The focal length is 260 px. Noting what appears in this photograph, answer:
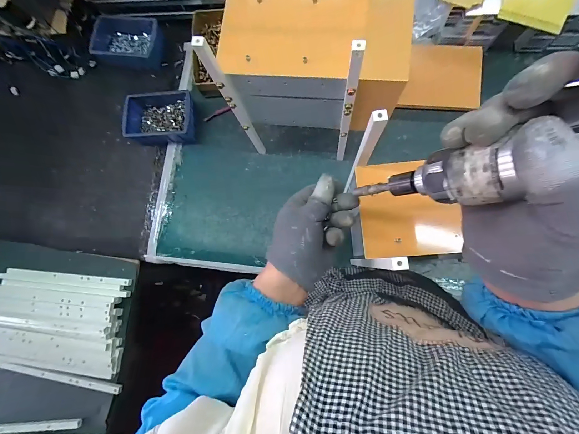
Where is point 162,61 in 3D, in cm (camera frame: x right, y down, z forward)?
(-30.0, -36.6, 61.7)

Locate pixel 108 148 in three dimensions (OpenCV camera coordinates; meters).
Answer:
(-0.418, -0.159, 0.604)

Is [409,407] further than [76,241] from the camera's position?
No

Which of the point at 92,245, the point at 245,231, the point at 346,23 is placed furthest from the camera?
the point at 92,245

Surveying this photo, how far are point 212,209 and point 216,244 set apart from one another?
0.074 metres

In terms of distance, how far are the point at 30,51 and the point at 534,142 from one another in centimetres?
96.2

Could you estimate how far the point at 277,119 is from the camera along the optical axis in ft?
1.371

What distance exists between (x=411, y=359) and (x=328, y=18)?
1.181 ft

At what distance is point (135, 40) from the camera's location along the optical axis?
64.2 centimetres

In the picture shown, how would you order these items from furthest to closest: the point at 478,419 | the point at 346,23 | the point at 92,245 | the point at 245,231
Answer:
the point at 92,245, the point at 245,231, the point at 346,23, the point at 478,419

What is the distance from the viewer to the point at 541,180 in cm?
11.6

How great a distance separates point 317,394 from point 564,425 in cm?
14.0

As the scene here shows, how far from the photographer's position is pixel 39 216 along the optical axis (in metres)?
0.615

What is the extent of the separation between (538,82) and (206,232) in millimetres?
512

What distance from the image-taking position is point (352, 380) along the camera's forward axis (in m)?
0.172

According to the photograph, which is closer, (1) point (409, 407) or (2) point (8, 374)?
(1) point (409, 407)

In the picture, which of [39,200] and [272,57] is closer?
[272,57]

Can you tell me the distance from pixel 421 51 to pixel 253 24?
0.406 meters

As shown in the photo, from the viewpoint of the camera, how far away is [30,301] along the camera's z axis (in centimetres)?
53.0

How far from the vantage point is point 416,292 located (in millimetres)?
354

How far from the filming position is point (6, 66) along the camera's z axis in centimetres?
67.6

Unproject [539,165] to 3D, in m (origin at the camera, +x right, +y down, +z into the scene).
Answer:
(0.110, -0.023, 0.115)

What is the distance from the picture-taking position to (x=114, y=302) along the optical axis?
513mm
